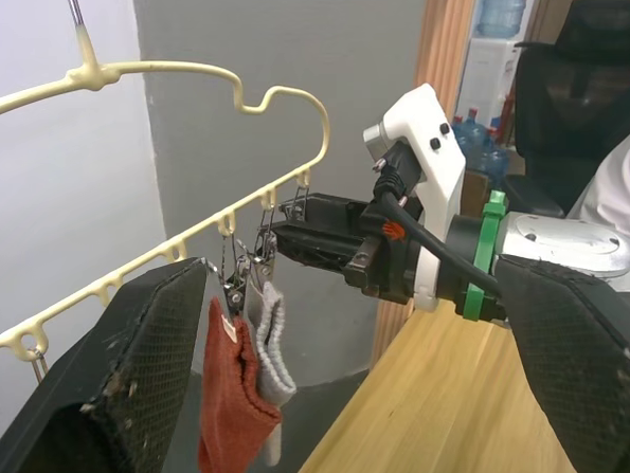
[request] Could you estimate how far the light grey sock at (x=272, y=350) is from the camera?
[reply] Approximately 20 centimetres.
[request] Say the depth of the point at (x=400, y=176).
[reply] Approximately 17 centimetres.
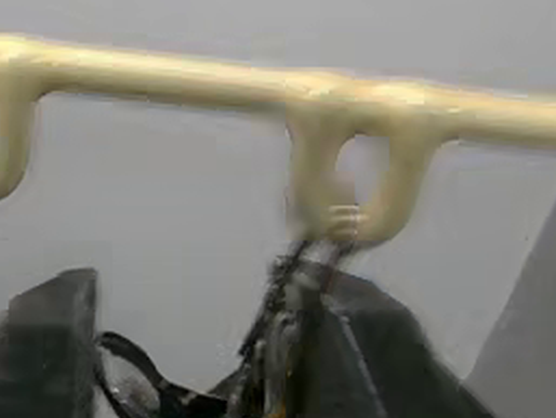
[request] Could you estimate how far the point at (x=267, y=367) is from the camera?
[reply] Approximately 10 centimetres.
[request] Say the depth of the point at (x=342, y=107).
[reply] Approximately 10 centimetres.
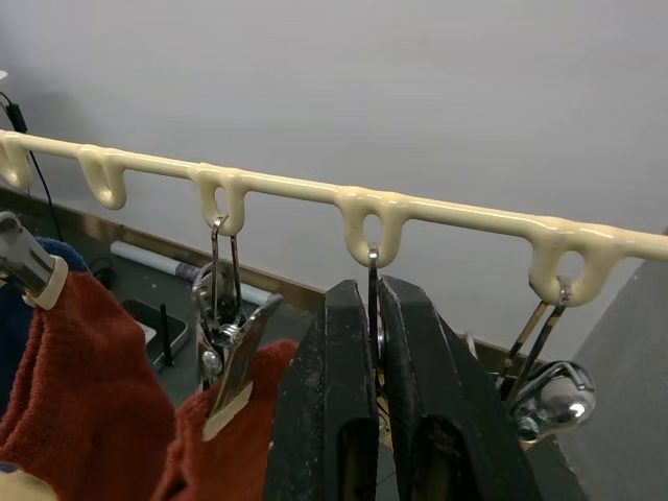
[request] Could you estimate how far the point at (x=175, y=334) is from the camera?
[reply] Approximately 100 centimetres.
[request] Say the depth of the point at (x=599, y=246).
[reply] Approximately 11 centimetres.
